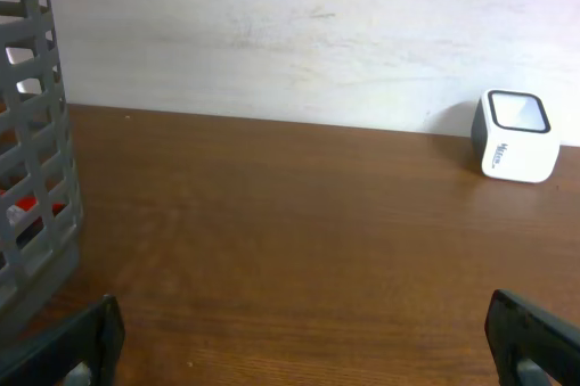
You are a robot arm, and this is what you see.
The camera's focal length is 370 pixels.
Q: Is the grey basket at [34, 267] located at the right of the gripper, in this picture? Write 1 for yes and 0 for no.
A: 0
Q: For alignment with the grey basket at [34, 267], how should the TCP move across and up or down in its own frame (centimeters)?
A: left: 18.6 cm and down: 9.0 cm
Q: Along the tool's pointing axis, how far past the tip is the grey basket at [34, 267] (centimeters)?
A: 12.7 cm
